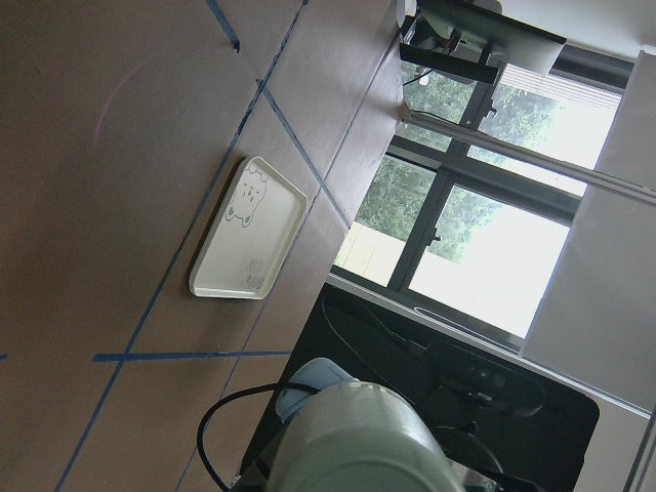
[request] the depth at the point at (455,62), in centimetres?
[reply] 119.0 cm
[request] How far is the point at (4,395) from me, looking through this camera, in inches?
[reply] 17.2 in
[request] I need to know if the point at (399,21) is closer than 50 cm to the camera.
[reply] No
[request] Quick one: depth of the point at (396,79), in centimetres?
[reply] 123.8 cm
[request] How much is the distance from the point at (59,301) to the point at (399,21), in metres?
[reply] 0.941 m
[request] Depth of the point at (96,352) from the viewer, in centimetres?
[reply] 53.8 cm
